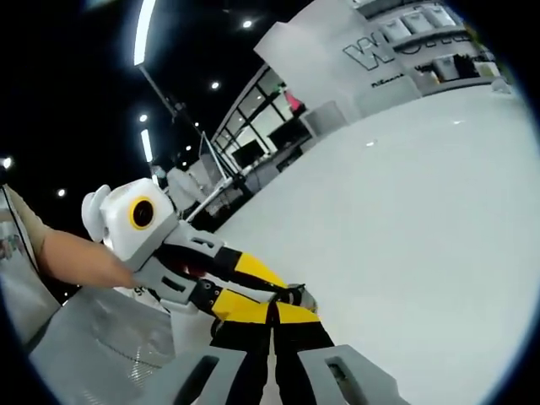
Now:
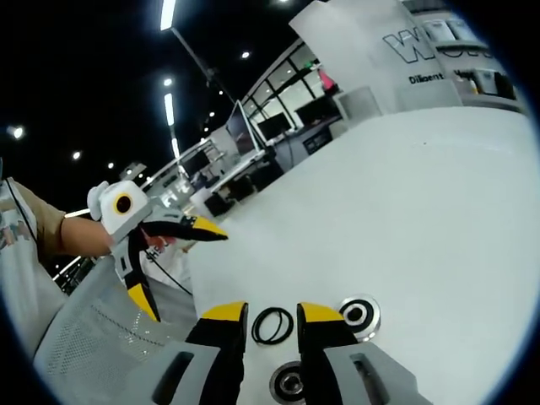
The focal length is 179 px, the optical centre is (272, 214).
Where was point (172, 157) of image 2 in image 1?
hidden
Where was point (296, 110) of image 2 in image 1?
[269, 136]
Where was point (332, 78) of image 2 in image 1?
[299, 98]
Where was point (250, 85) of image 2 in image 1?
[222, 116]
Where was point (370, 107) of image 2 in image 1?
[337, 120]
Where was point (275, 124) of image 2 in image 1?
[249, 152]
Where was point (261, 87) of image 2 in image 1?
[233, 116]
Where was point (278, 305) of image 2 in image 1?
hidden
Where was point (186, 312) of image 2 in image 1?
[166, 330]
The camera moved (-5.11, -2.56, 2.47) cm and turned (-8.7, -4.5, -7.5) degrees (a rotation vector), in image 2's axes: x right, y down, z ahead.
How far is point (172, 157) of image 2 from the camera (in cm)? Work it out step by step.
Same point in image 1: hidden, so can't triangulate
Depth by eye ≈ 431.8 cm
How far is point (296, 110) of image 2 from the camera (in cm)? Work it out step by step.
Same point in image 1: (269, 136)
Lens distortion: too large to triangulate
Depth by eye ≈ 303.5 cm
